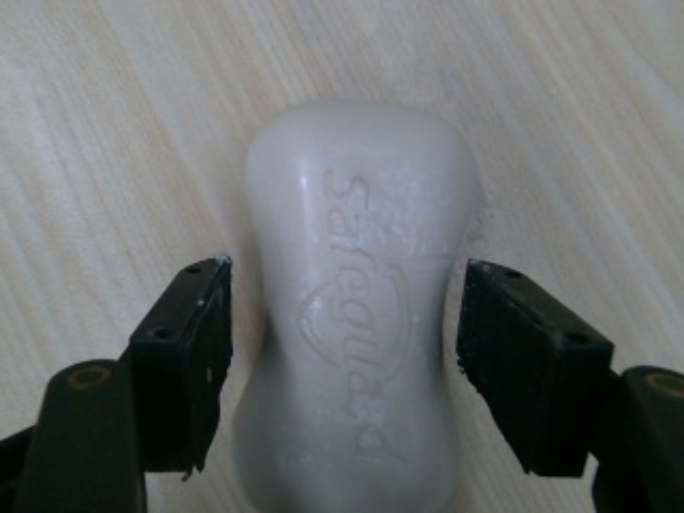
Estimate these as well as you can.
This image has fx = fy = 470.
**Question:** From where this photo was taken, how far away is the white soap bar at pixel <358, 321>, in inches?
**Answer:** 3.6 in

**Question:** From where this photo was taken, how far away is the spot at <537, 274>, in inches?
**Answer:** 5.0 in

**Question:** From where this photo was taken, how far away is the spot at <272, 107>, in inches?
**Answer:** 4.7 in

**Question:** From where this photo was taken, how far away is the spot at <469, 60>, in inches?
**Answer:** 5.0 in

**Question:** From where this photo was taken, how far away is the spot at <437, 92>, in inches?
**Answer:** 4.9 in

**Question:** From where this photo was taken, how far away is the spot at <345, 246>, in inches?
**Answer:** 3.6 in

